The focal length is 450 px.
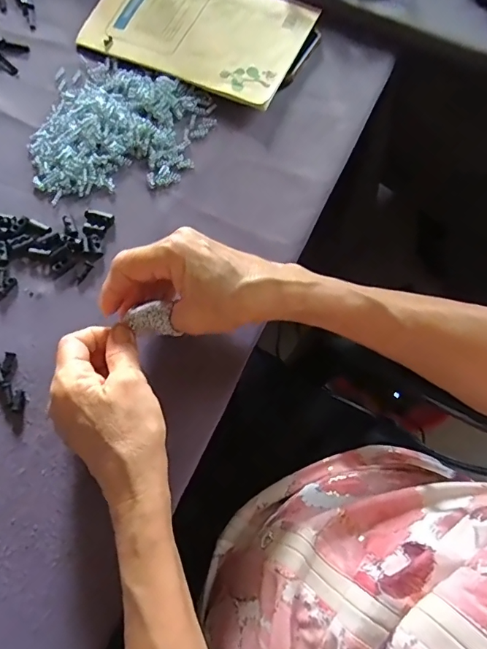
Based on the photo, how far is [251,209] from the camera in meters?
0.393

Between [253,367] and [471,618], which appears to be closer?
[471,618]

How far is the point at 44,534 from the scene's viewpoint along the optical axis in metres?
0.299

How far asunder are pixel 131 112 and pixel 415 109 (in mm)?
347

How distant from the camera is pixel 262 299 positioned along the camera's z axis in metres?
0.290

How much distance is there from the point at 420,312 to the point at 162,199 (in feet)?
0.760

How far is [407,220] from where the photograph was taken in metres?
0.774

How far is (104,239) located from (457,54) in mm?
387

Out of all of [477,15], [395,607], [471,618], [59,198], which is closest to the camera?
[471,618]

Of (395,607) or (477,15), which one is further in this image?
(477,15)

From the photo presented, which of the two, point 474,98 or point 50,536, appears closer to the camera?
point 50,536

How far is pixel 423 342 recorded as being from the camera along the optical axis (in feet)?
1.031

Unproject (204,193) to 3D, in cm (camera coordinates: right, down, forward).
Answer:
(-3.6, -11.7, 39.6)

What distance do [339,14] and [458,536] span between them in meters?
0.486

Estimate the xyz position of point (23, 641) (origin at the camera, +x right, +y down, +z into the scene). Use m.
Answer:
(-0.141, 0.202, 0.281)

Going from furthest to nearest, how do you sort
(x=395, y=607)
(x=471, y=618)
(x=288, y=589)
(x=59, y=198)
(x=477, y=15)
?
(x=477, y=15), (x=59, y=198), (x=288, y=589), (x=395, y=607), (x=471, y=618)

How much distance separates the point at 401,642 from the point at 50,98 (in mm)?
492

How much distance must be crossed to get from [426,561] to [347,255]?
2.294 ft

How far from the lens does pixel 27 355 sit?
0.338m

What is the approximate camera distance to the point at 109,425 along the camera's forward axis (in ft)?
0.838

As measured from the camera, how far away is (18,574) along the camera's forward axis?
0.291 meters

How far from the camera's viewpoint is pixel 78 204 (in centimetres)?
38.3

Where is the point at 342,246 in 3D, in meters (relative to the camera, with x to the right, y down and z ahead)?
(0.191, -0.152, 0.878)
